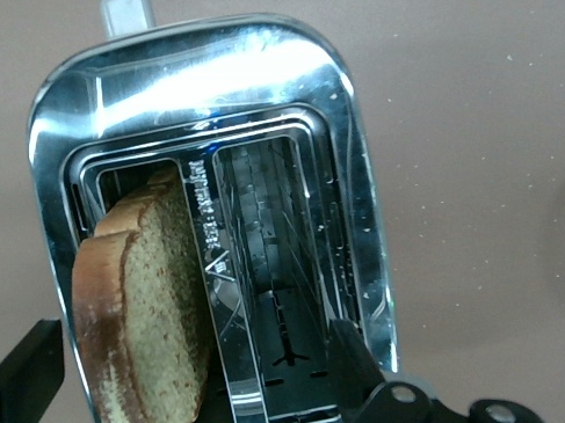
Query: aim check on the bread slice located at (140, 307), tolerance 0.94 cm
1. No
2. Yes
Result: 1.
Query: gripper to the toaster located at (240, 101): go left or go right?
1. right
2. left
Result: 1.
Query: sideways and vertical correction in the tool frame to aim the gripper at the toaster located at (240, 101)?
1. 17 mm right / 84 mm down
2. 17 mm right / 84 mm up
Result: 2.
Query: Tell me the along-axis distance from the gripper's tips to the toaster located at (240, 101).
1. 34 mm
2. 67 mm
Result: 1.
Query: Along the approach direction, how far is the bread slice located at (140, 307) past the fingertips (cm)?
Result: 1.0 cm
